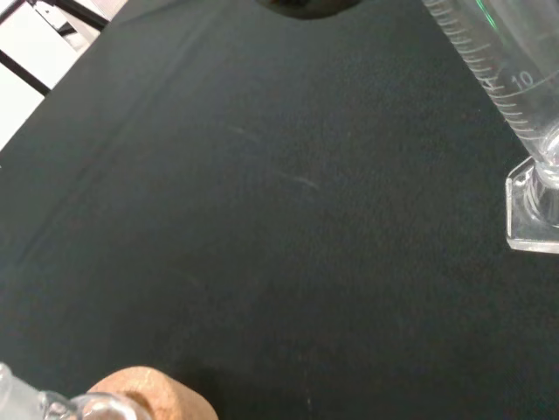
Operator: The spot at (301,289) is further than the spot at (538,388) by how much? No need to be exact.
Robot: by 81 mm
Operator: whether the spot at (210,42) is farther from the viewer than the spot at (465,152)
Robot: yes
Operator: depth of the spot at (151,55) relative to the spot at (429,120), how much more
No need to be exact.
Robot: By about 284 mm.
